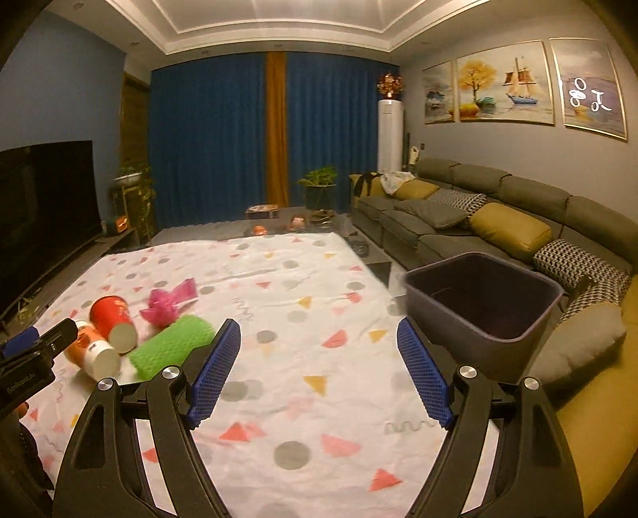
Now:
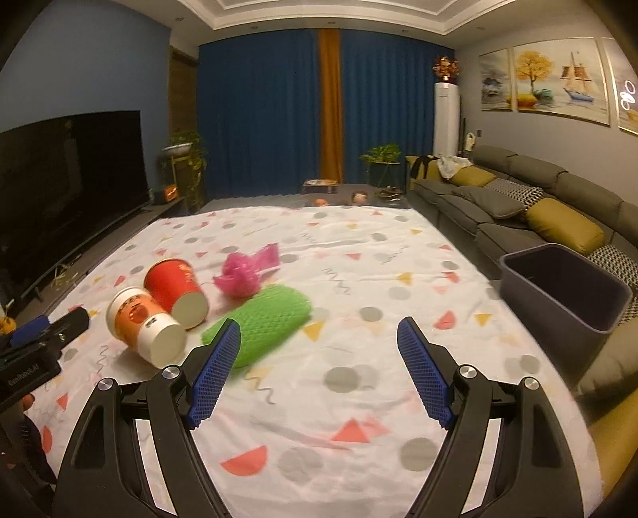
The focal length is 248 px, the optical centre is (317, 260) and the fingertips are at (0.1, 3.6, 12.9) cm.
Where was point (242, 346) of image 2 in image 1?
[156, 364]
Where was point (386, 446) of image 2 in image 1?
[263, 446]
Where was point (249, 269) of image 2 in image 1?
[167, 303]
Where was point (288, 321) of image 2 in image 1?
[193, 345]
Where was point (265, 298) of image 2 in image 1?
[177, 326]
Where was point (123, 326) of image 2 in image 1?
[73, 351]
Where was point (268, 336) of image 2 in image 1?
[176, 356]
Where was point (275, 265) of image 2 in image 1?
[194, 297]
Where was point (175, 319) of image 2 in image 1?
[111, 345]
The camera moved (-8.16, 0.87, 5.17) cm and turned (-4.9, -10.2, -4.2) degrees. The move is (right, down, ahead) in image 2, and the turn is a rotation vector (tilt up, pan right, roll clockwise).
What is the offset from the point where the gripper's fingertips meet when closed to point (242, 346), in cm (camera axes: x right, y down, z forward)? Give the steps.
Same point in image 1: (156, 364)
Lens distortion: too large to triangulate
Depth ≈ 21.1 cm
Right of the camera ≈ -6.9 cm
Down from the camera ≈ 7.9 cm
From the fingertips = (right, down, depth) − fingertips = (-6.9, 7.9, 21.1) − (0.1, 3.6, 12.9) = (-7.0, 4.3, 8.2) cm
Between the fingers? no
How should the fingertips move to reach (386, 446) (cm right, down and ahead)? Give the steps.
Same point in image 1: (263, 446)
Lens distortion: too large to triangulate
Depth ≈ 14.5 cm
Right of the camera ≈ 5.4 cm
Down from the camera ≈ 14.4 cm
From the fingertips = (right, down, depth) − fingertips = (5.4, 14.4, 14.5) − (0.1, 3.6, 12.9) = (5.3, 10.8, 1.6) cm
Between the fingers? no
